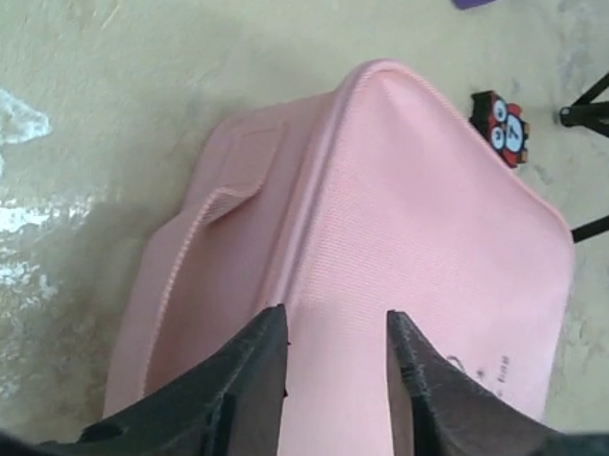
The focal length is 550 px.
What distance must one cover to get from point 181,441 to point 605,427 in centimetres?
70.2

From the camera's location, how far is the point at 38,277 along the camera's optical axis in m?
0.228

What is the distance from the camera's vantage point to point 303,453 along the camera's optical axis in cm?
17.9

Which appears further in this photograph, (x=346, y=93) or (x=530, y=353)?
(x=530, y=353)

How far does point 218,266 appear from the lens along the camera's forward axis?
22.0 cm

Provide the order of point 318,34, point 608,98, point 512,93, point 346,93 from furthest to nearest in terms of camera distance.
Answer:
point 608,98, point 512,93, point 318,34, point 346,93

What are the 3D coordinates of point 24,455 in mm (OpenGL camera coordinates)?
(-20, -16, -42)

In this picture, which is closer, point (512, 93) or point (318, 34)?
point (318, 34)

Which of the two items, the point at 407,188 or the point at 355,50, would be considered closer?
the point at 407,188

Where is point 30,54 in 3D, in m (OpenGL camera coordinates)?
(-0.107, 0.068, -0.227)

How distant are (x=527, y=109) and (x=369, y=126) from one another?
349mm

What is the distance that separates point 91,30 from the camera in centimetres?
24.3

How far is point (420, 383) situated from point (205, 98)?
21.8 cm

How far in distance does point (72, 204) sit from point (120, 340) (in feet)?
0.206

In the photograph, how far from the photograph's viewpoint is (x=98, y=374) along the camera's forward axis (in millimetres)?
241

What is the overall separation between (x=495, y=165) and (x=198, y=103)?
0.495 feet

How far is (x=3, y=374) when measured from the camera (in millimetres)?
219

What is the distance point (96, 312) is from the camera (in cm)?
24.2

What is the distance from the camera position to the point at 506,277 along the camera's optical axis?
27.2cm

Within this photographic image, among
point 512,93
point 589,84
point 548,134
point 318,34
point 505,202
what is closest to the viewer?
point 505,202

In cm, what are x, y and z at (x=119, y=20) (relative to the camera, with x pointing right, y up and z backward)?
(-8.1, 9.1, -25.1)

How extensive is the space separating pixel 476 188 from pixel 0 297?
0.205 meters

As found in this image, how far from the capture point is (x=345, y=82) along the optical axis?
0.714ft
